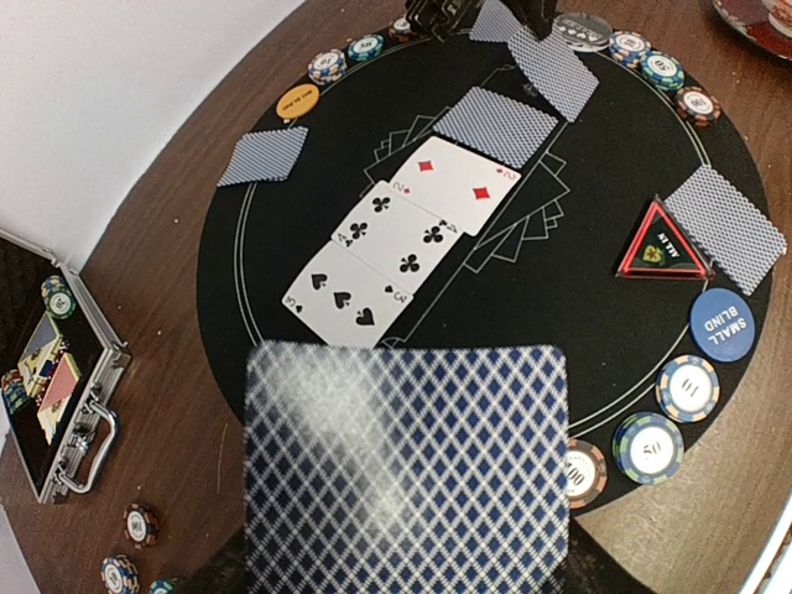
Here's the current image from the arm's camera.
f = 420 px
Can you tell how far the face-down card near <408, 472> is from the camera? 3in
